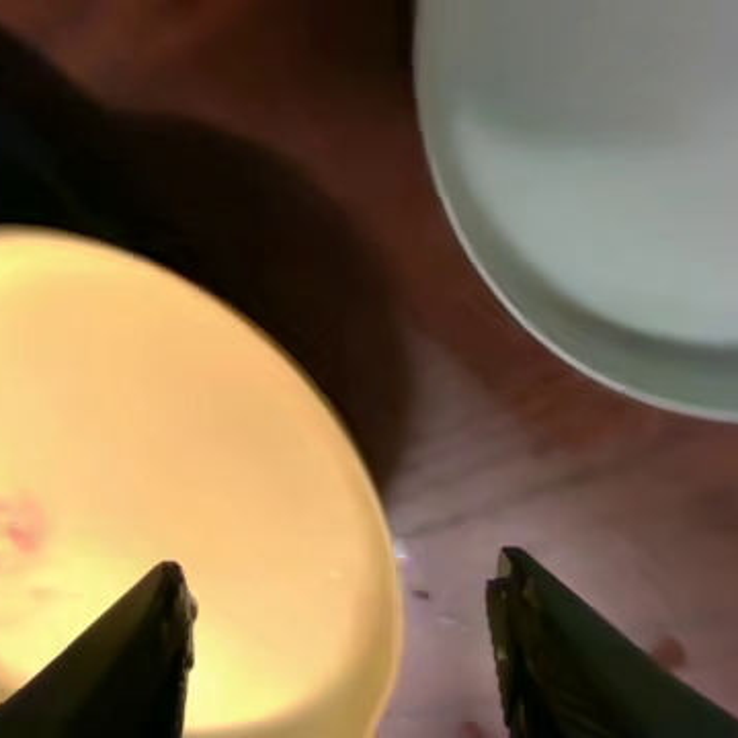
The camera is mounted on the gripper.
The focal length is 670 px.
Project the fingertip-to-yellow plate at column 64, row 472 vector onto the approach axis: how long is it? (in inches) 4 inches.
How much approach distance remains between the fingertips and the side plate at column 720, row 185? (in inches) 4 inches.
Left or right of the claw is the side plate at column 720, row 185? Right.
